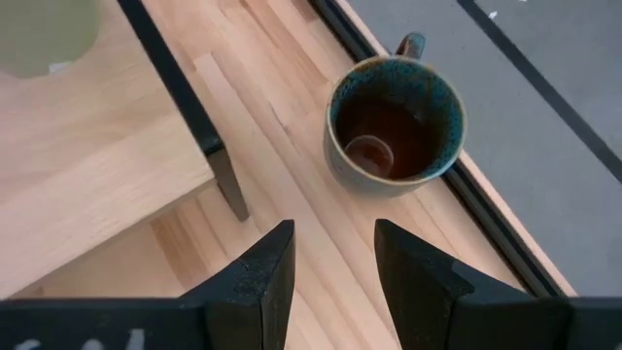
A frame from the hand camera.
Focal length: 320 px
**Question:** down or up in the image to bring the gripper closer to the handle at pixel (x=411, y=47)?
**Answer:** up

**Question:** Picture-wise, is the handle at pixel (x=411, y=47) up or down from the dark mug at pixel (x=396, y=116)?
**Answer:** up

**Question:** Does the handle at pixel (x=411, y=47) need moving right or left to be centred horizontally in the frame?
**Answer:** left

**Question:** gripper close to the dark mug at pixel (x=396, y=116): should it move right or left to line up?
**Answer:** right

